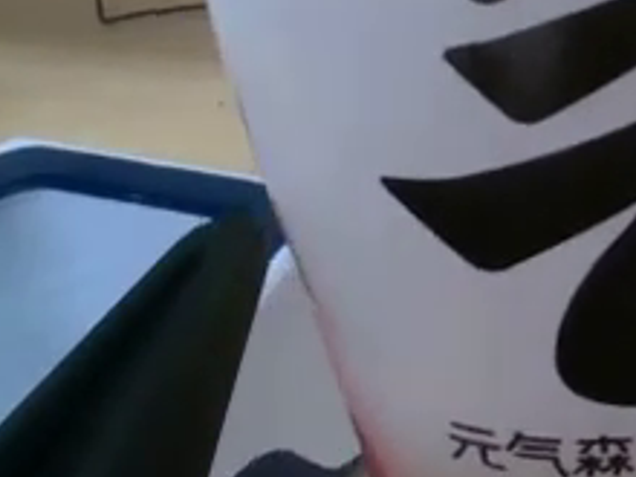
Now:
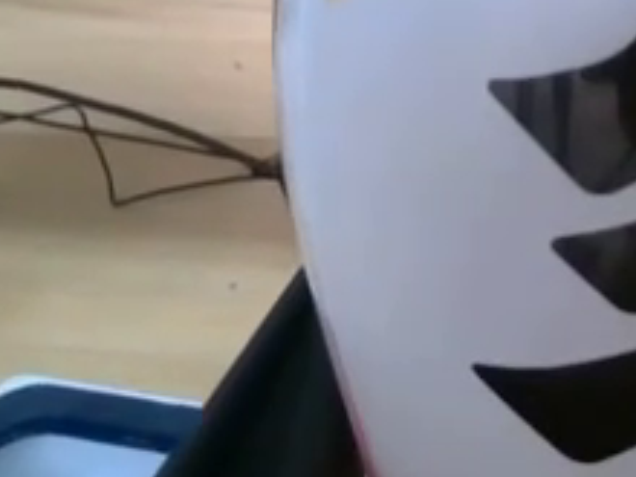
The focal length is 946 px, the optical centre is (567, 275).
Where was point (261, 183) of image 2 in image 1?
hidden
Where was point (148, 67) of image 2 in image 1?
out of view
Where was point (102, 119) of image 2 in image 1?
out of view
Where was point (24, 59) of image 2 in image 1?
out of view
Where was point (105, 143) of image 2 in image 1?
out of view
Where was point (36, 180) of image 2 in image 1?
out of view
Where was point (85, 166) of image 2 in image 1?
out of view
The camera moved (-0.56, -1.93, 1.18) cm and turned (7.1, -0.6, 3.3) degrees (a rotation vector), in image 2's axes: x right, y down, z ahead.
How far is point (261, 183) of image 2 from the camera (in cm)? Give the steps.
Same point in image 1: hidden, so can't triangulate
Depth ≈ 50.6 cm
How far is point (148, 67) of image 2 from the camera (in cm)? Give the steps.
Same point in image 1: out of view, so can't triangulate
Depth ≈ 57.3 cm
